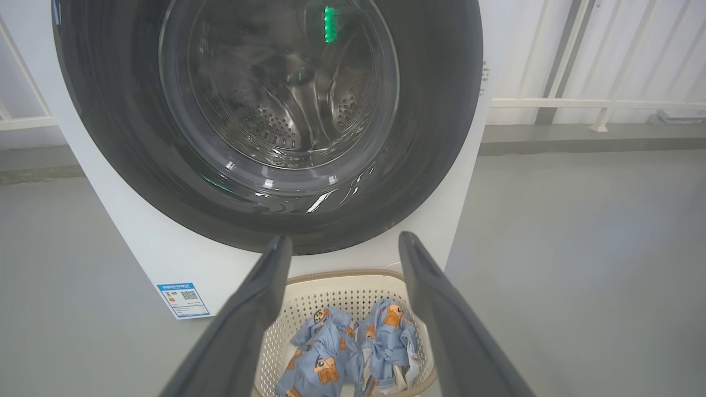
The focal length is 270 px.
[request] Which of these two is further from the camera: the perforated steel drum seen at 275,124, pixel 129,106?
[reply] the perforated steel drum seen at 275,124
[request] How much depth separates pixel 378,202 from pixel 62,290? (in cm)
[reply] 21.7 cm
[request] Please compare pixel 145,39 and pixel 508,130 and say which is nearer to the camera.
[reply] pixel 145,39
[request] Find the depth of pixel 587,17. (in cm)
[reply] 107.1 cm
[request] Depth estimate for pixel 616,184, please. (in cm)
[reply] 104.4 cm
